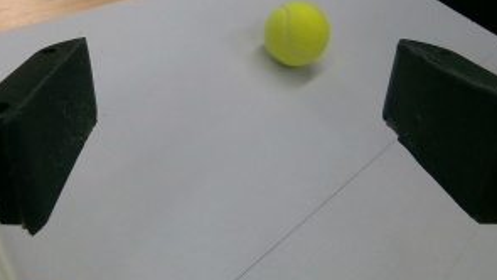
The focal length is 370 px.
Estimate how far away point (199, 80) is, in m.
0.353
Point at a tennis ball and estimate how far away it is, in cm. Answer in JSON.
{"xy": [297, 24], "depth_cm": 35.1}
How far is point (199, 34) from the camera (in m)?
0.403
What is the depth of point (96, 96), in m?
0.316
